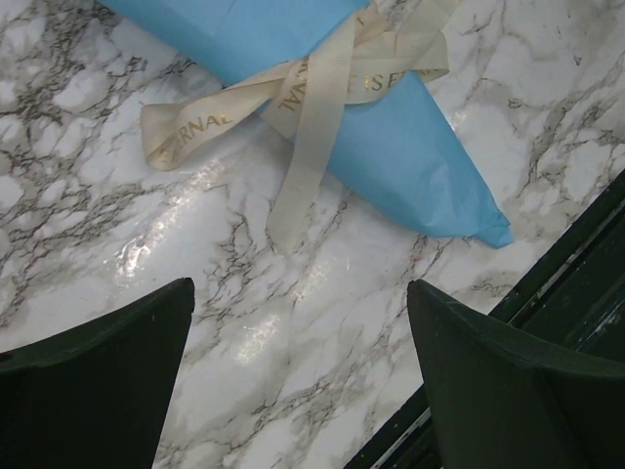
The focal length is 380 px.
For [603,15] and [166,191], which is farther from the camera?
[603,15]

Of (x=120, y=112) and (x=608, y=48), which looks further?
(x=608, y=48)

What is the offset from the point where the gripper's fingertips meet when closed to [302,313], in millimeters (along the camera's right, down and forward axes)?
(-4, 43, 173)

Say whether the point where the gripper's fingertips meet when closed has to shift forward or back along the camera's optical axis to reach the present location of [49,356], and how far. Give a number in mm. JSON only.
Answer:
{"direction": "back", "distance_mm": 74}

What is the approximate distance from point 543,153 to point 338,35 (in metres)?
0.227

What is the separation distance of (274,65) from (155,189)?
0.434 feet

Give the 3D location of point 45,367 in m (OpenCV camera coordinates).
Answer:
(-0.049, 0.023, 0.068)

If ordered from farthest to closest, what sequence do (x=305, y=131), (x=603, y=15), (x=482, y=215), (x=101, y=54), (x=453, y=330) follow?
(x=603, y=15) → (x=482, y=215) → (x=101, y=54) → (x=305, y=131) → (x=453, y=330)

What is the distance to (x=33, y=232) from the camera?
0.908ft

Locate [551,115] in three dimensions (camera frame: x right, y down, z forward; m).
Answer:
(0.207, -0.108, 0.332)

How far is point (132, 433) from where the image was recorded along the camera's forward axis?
0.100 m

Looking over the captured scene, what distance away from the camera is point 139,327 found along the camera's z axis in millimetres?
104

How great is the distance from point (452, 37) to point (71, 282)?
355 mm

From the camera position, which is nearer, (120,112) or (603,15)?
(120,112)

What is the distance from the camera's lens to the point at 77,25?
0.261 metres

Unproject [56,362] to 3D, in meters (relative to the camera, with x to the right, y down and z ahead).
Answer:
(-0.049, 0.023, 0.071)

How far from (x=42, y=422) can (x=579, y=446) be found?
90mm

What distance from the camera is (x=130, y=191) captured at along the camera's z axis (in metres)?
0.284

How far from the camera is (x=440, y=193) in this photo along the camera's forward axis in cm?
28.1

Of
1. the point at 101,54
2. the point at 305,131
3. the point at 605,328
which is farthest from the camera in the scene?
the point at 605,328

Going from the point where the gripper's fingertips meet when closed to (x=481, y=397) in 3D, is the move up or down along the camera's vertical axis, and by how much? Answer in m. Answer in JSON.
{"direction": "down", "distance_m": 0.017}

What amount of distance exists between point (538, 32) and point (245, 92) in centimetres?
26.3

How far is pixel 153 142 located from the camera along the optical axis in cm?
25.4

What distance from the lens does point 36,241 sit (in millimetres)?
278

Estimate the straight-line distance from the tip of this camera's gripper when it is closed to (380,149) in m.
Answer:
0.141

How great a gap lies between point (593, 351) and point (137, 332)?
0.434 m

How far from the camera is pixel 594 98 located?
0.336 metres
